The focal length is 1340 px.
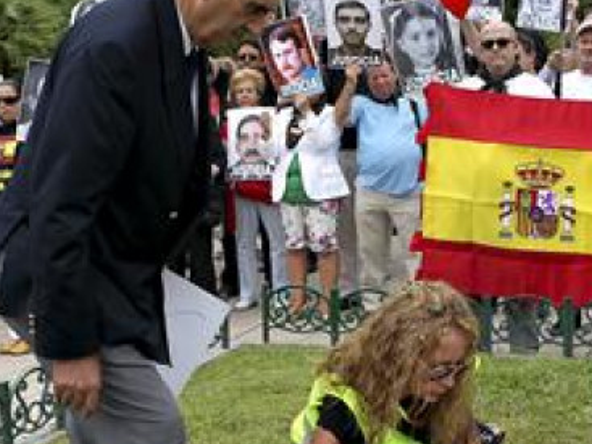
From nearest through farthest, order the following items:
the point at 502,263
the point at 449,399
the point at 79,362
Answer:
the point at 79,362
the point at 449,399
the point at 502,263

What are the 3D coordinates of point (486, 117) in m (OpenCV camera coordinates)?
(1.06, -0.58, 7.55)

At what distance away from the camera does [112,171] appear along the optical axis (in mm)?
3174

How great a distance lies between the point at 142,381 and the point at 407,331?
0.73 m

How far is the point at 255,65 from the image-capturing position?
10260 millimetres

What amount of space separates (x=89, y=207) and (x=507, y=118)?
185 inches

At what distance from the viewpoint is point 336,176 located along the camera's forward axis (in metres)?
9.06

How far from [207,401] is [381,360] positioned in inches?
125

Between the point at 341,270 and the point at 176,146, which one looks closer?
the point at 176,146

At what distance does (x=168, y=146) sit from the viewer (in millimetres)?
3319

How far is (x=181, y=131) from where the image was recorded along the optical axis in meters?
3.37

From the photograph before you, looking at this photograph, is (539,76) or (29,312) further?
(539,76)

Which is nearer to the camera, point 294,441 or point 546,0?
point 294,441

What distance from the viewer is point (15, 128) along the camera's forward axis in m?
9.99

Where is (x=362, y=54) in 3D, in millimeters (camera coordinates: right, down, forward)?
(437, -1110, 8989)

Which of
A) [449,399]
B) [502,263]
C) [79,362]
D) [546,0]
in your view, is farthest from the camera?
[546,0]

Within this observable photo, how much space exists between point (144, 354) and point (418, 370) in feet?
2.47

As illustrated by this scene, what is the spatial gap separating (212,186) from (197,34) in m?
0.53

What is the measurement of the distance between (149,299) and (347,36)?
19.0 feet

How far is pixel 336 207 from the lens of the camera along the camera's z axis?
9172mm

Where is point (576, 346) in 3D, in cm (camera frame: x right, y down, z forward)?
(159, 70, 759)

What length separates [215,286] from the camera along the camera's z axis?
10403 millimetres

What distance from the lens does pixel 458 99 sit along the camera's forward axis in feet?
24.8
